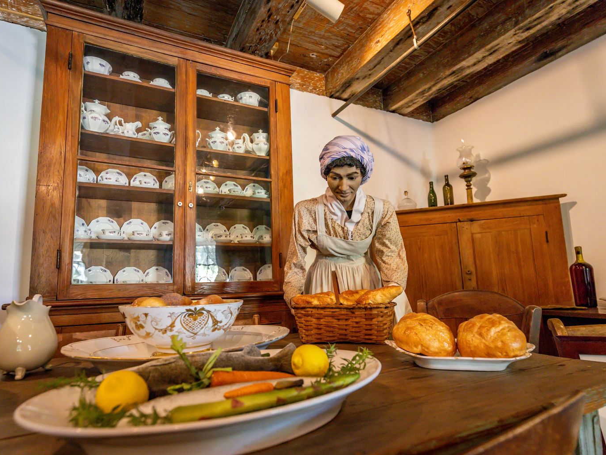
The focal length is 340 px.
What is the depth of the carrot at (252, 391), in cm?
38.5
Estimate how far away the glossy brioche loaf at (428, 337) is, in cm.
72.4
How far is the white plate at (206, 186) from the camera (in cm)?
206.4
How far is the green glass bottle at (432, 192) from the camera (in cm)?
302.3
